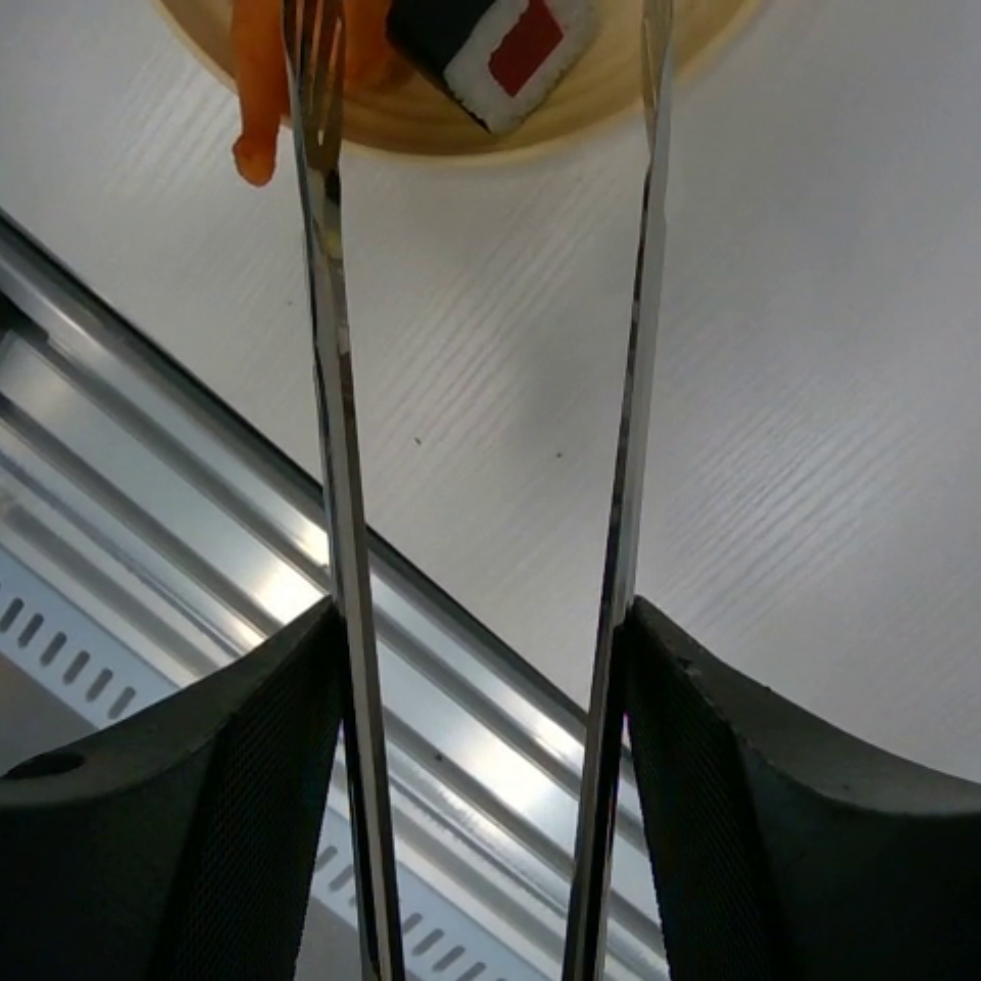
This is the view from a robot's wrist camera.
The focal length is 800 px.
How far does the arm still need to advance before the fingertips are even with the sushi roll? 12.7cm
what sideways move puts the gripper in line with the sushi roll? right by 0.3cm
